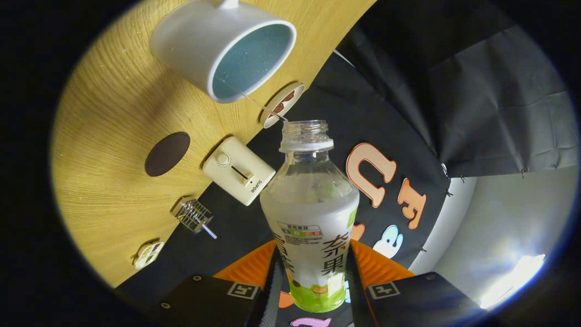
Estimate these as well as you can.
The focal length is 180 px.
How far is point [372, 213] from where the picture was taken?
roughly 788 mm

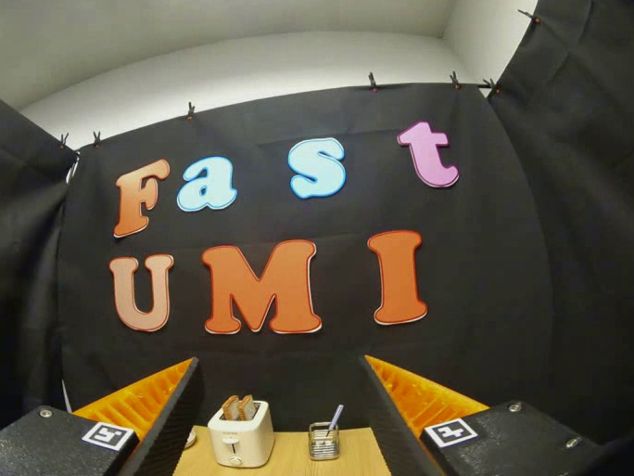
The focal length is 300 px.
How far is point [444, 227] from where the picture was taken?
roughly 862 mm

